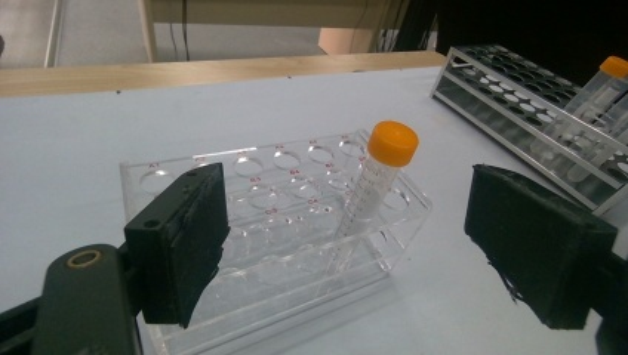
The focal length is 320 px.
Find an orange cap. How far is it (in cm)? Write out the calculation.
Location: (393, 142)
Edges: (371, 133), (412, 154)
Span in pixels = √((412 - 371)² + (154 - 133)²) = 46 px
Actual span ≈ 2.0 cm
Distance from the camera = focal length × actual span / span in pixels = 320 × 2.0 / 46 = 13.9 cm
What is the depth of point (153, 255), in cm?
6.3
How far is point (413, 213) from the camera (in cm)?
18.1
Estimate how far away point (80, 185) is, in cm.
23.8
